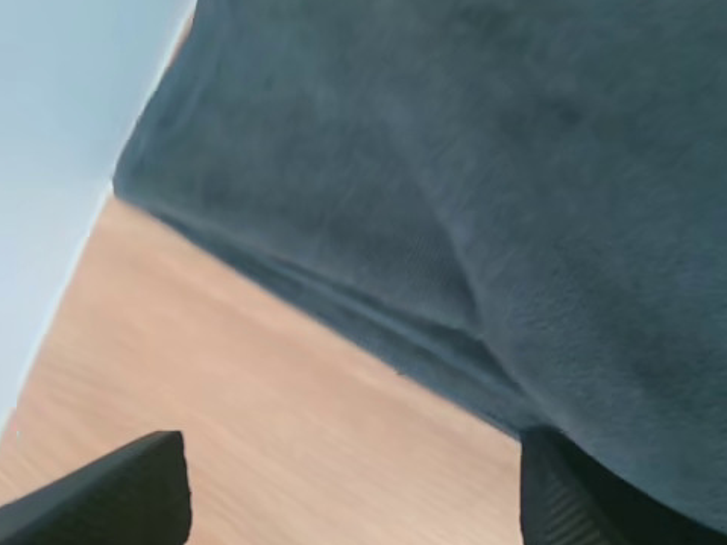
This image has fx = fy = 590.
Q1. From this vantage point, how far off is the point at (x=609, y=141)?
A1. approx. 0.204 metres

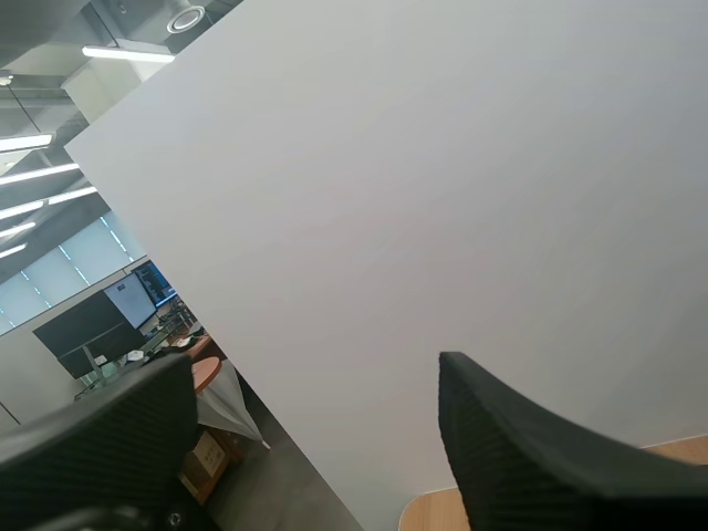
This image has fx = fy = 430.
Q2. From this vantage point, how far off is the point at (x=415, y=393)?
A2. approx. 0.670 metres

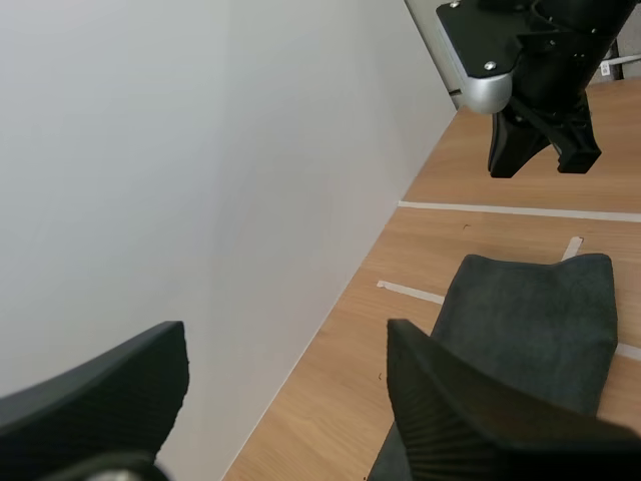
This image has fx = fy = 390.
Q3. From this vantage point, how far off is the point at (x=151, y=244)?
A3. approx. 0.455 metres

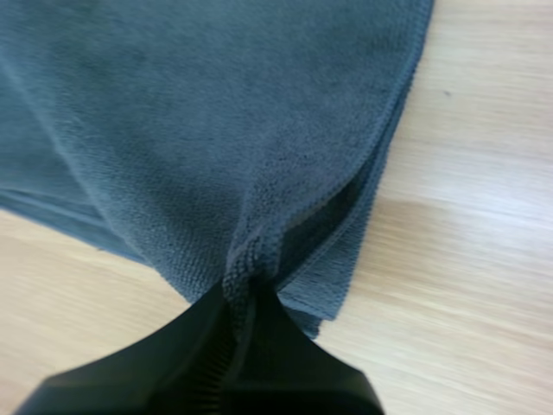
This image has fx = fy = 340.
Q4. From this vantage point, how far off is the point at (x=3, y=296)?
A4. approx. 0.234 metres

